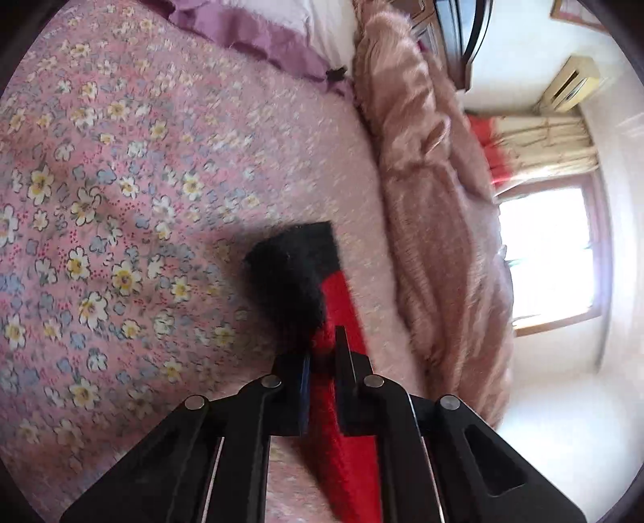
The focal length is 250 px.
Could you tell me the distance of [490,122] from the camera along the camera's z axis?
153.8cm

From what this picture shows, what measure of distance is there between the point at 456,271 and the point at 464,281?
20 mm

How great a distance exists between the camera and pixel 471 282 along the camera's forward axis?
313 millimetres

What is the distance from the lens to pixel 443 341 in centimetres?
37.3

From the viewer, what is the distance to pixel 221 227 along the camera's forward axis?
8.6 centimetres

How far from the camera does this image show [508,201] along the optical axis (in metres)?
1.983

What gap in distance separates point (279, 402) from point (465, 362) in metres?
0.416

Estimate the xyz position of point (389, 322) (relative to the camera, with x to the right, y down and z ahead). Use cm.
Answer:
(6.8, 5.4, 24.4)

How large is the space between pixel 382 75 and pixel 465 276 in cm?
35.4

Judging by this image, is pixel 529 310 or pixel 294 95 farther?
pixel 529 310

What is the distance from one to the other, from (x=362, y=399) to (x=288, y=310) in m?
0.048

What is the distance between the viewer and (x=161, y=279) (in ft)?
0.207

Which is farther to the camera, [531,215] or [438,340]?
[531,215]

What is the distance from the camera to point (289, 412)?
65mm

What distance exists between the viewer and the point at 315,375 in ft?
0.349

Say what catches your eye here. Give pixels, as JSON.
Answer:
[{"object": "pillow", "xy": [257, 36]}]

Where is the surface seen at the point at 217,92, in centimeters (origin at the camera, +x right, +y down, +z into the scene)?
(-4.9, -8.4, 8.6)

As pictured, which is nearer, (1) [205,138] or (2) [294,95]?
(1) [205,138]
